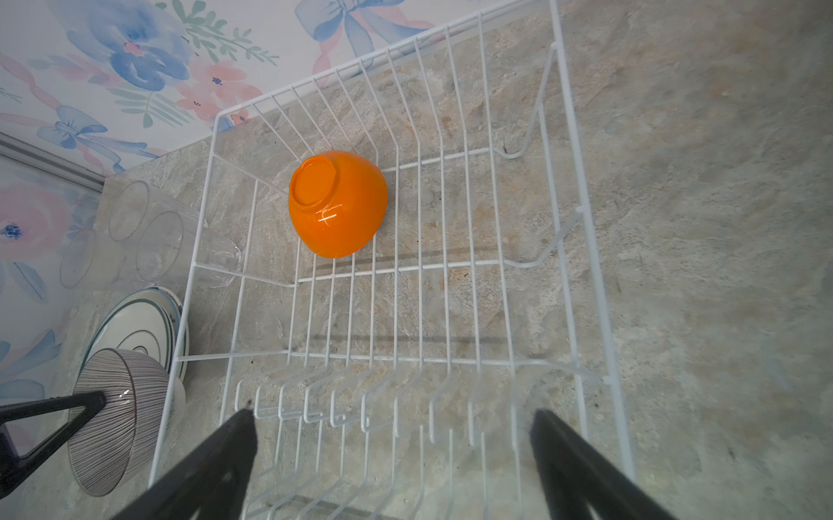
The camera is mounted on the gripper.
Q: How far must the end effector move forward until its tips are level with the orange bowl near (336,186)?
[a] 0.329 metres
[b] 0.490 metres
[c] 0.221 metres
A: c
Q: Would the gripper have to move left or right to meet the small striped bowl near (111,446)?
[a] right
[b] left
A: b
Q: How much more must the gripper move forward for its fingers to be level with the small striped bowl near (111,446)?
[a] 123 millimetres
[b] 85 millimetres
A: a
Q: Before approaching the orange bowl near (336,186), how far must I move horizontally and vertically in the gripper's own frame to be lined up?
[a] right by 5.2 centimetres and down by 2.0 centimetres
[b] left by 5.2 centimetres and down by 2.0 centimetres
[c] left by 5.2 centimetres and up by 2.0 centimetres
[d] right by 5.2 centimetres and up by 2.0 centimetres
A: c
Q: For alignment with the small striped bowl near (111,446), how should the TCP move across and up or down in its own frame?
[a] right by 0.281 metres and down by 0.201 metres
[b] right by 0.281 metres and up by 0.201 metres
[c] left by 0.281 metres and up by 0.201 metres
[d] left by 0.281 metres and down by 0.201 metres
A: d
